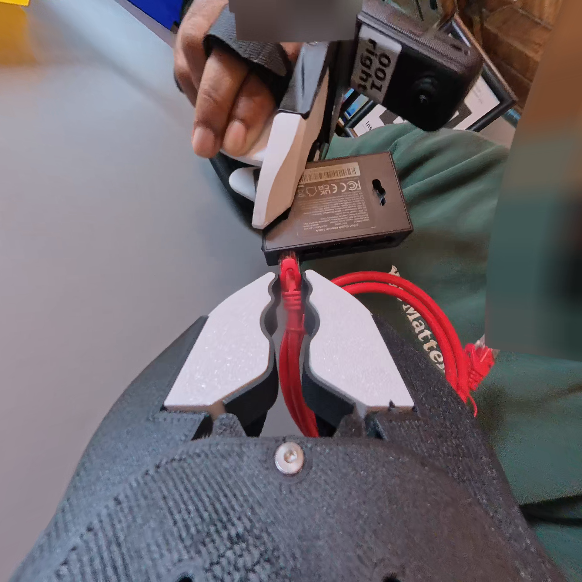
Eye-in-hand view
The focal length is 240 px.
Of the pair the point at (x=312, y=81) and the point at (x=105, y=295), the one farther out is the point at (x=105, y=295).
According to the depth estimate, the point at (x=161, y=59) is 397 mm from the camera.
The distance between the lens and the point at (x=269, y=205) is 123 mm.
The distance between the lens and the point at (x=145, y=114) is 294 mm.
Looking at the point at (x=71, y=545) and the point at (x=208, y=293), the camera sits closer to the point at (x=71, y=545).
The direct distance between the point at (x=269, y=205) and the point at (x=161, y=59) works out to 474 mm.
